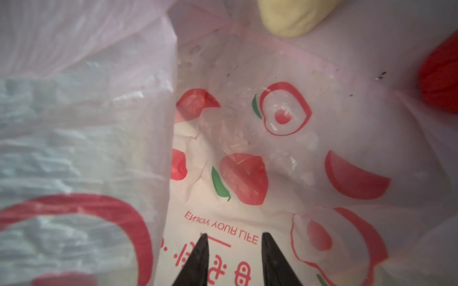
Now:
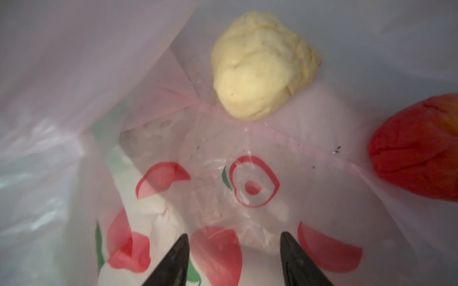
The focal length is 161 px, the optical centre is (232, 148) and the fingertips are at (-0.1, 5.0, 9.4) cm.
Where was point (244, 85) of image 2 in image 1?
out of view
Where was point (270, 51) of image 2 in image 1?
out of view
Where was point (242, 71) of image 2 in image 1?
out of view
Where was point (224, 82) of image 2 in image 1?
out of view
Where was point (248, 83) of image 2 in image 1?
out of view
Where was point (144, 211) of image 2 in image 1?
[178, 133]
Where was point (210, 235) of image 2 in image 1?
[238, 161]
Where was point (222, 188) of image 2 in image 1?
[251, 117]
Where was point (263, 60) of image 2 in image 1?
out of view
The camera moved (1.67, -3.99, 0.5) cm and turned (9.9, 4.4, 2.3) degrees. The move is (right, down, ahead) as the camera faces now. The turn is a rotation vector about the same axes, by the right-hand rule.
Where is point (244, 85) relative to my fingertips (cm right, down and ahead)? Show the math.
Same point in image 1: out of view, so can't triangulate
Depth: about 10.5 cm
Right of the camera: about 0.8 cm
Down from the camera: about -3.9 cm
Offset = (right, down, depth) - fingertips = (0.8, -3.9, 10.5) - (-0.1, 5.0, 9.4) = (0.9, -8.9, 1.1) cm
Between the fingers? no
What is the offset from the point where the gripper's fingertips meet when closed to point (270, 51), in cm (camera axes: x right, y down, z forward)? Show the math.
Same point in image 1: out of view, so can't triangulate
Depth: about 10.1 cm
Right of the camera: about 2.4 cm
Down from the camera: about -5.7 cm
Offset = (right, down, depth) - fingertips = (2.4, -5.7, 10.1) - (-0.1, 5.0, 9.4) = (2.5, -10.7, 0.7) cm
Between the fingers? no
